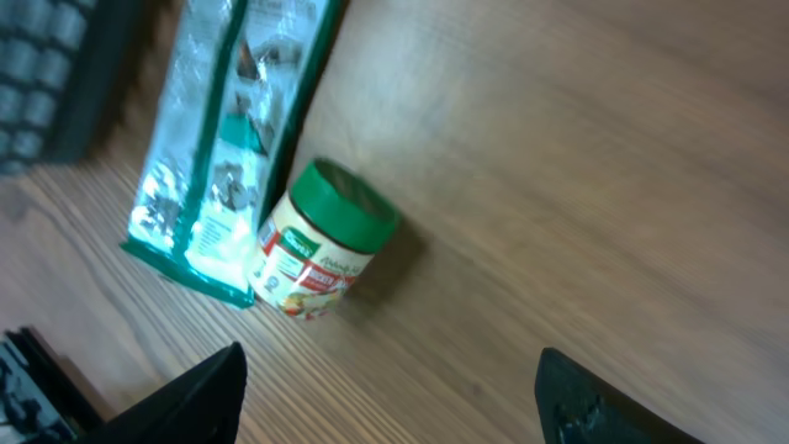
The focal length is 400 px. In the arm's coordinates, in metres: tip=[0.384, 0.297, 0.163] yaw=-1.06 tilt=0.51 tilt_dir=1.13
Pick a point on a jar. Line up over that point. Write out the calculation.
Jar: at (329, 226)
Where the gripper would land: (475, 271)
Error right in the image ≈ -0.072 m
Error up in the image ≈ 0.030 m
Image right, in the arm's axes = (cos(yaw), sin(yaw)) = (cos(-1.06), sin(-1.06)) = (0.489, -0.872)
Image up, in the arm's axes = (-sin(yaw), cos(yaw)) = (0.872, 0.489)
Move = error right × image right + error up × image up = -0.072 × (0.489, -0.872) + 0.030 × (0.872, 0.489) = (-0.009, 0.077) m
New position = tip + move = (0.384, 0.297) + (-0.009, 0.077) = (0.375, 0.374) m
Length of the move = √((-0.009)² + 0.077²) = 0.078 m
Lined up already (within 0.02 m)? 0.078 ≥ 0.02, so no
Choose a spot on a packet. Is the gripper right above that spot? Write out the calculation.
Packet: at (250, 51)
Where the gripper would land: (475, 271)
Error right in the image ≈ -0.159 m
Error up in the image ≈ 0.153 m
Image right, in the arm's axes = (cos(yaw), sin(yaw)) = (cos(-1.06), sin(-1.06)) = (0.489, -0.872)
Image up, in the arm's axes = (-sin(yaw), cos(yaw)) = (0.872, 0.489)
Move = error right × image right + error up × image up = -0.159 × (0.489, -0.872) + 0.153 × (0.872, 0.489) = (0.056, 0.213) m
New position = tip + move = (0.384, 0.297) + (0.056, 0.213) = (0.440, 0.510) m
Length of the move = √(0.056² + 0.213²) = 0.220 m
Lined up (within 0.02 m)? 0.220 ≥ 0.02, so no
